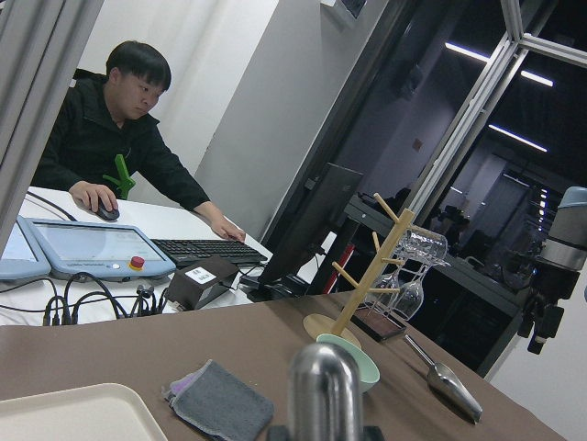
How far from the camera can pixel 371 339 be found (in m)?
1.096

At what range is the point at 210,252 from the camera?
130.9cm

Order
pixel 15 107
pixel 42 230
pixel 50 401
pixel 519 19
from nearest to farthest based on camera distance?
pixel 15 107, pixel 50 401, pixel 42 230, pixel 519 19

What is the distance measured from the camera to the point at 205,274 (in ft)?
3.460

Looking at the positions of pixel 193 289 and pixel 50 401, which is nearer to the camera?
pixel 50 401

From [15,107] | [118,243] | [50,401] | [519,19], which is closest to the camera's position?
[15,107]

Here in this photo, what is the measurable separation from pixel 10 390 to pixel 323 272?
861mm

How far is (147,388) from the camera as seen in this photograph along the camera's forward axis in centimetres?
55.3

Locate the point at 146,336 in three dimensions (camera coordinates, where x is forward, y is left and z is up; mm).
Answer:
(651, 225, -173)

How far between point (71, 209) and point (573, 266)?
3.889ft

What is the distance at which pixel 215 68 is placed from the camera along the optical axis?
236.6 centimetres

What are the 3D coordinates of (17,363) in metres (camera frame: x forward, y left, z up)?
(0.486, 0.316, -0.160)

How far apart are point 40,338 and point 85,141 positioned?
1035mm

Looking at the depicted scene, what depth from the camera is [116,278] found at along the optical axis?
3.019 feet

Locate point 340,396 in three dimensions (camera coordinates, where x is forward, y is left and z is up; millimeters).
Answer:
(130, -14, -53)

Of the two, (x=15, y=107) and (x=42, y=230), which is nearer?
(x=15, y=107)

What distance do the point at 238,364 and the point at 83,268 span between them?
40.3 centimetres

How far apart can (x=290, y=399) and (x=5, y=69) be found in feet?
1.251

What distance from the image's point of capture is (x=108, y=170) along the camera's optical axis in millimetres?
1511

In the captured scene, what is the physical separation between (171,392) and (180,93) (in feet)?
7.235

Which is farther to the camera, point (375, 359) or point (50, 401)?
point (375, 359)

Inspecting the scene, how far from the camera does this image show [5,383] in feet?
1.485

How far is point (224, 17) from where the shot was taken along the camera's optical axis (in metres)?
2.338
